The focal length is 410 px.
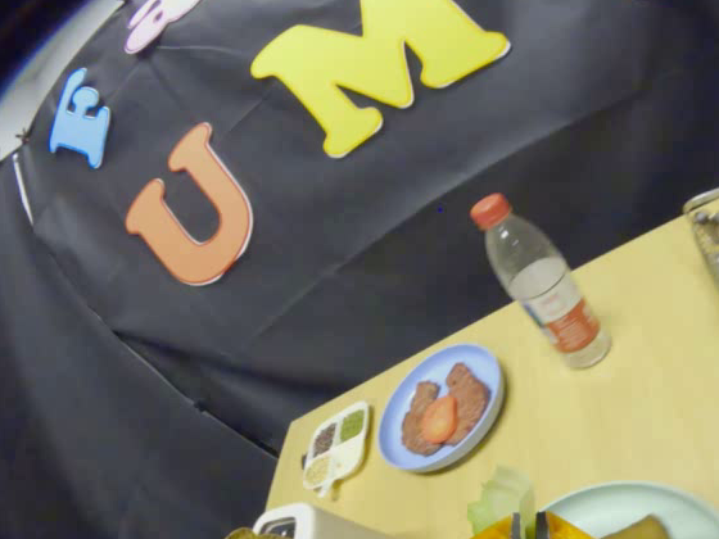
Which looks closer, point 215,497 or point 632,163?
point 632,163

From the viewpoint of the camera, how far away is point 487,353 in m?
0.51

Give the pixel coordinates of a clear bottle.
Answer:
[542, 280]

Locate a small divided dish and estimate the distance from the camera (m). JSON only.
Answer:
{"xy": [337, 445], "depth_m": 0.624}

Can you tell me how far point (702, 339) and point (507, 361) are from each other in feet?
0.88

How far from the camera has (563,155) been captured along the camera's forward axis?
59.4 cm

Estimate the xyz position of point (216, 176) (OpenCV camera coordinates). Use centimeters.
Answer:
(-31.5, -21.9, 79.3)

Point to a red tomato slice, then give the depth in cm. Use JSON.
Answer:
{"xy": [437, 419], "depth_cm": 47.9}

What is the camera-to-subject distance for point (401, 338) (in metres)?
0.85

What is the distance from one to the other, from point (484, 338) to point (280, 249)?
1.474 feet

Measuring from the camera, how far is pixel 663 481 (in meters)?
0.22

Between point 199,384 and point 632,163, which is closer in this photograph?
point 632,163

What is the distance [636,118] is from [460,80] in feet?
0.97

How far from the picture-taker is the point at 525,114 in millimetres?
588

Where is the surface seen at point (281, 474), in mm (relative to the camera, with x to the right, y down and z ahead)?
(-206, 459, 766)

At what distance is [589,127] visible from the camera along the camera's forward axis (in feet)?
1.83

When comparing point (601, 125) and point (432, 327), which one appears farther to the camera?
point (432, 327)

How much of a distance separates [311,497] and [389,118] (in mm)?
733

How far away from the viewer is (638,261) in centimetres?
47.2

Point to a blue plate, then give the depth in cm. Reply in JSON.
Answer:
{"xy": [482, 376], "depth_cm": 50.1}

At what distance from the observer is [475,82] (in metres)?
0.59
